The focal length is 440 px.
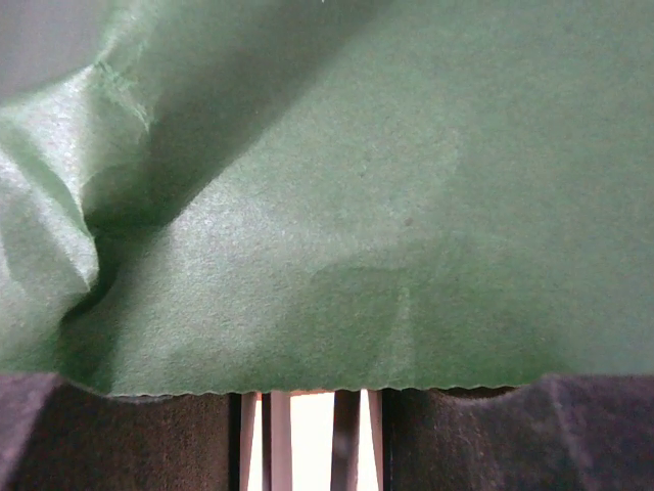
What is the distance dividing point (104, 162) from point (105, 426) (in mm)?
166

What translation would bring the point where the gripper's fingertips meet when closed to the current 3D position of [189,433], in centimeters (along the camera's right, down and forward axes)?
(-1.4, 0.7, -9.1)

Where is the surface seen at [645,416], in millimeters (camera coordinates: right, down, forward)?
(24, 13, 33)

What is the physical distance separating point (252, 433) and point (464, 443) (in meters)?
0.073

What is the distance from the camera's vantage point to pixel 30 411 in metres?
0.032

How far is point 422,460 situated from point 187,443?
0.108 feet

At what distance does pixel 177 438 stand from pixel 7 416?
2.5cm

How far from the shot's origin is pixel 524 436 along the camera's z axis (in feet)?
0.127

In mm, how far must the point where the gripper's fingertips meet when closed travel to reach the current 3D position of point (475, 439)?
102

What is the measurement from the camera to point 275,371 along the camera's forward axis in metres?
0.104

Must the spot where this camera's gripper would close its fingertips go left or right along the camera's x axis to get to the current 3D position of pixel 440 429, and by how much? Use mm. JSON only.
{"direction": "right", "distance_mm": 18}

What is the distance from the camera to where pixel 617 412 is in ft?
0.108

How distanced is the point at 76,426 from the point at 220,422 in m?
0.041

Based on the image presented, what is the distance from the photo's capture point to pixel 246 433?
0.101m

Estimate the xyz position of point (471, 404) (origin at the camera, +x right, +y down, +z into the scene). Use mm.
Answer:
(14, 16, 43)

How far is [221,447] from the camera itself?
0.077 meters

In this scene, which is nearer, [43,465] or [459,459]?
[43,465]

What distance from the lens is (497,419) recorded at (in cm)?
4.4

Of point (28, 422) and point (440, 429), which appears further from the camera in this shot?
point (440, 429)

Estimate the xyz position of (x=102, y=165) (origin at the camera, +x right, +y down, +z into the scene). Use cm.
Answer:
(-9.4, -3.4, 18.2)

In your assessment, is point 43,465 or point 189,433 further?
point 189,433

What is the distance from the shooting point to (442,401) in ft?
0.172

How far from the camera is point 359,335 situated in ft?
0.360
